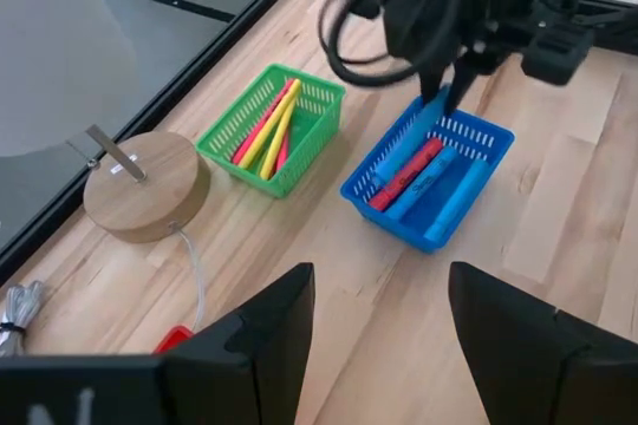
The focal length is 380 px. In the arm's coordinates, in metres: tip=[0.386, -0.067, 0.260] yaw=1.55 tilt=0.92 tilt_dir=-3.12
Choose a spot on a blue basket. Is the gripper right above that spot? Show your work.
Blue basket: pixel (487, 137)
Going straight down, the gripper lands at: (381, 403)
Offset right in the picture ≈ 0.123 m
Offset up in the picture ≈ 0.248 m
Picture right, in the arm's axes = (cos(yaw), sin(yaw)) = (cos(1.55), sin(1.55)) = (0.021, 1.000)
Picture up, in the arm's axes = (-sin(yaw), cos(yaw)) = (-1.000, 0.021)
Move = offset right * picture right + offset up * picture up = 0.123 * (0.021, 1.000) + 0.248 * (-1.000, 0.021) = (-0.245, 0.128) m
New position = tip + move = (0.386, -0.067) + (-0.245, 0.128) = (0.141, 0.061) m
Length of the move = sqrt((-0.245)^2 + 0.128^2) = 0.276 m
Lined up (within 0.02 m)? 0.276 >= 0.02, so no
